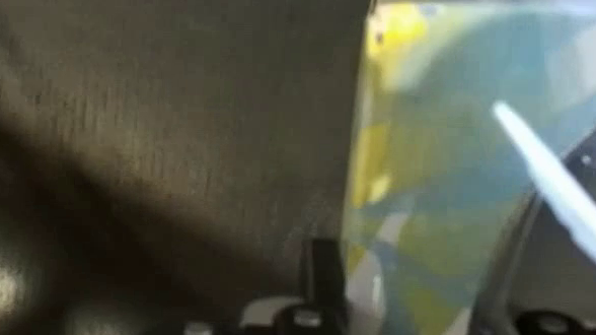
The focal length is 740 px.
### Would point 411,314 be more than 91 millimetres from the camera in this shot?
Yes

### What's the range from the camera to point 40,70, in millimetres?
Approximately 262 millimetres

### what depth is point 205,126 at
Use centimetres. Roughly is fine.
Approximately 27 centimetres

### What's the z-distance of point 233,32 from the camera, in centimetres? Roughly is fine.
Approximately 26 centimetres

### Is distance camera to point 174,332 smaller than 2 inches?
No

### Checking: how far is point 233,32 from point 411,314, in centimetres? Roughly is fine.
Approximately 14 centimetres

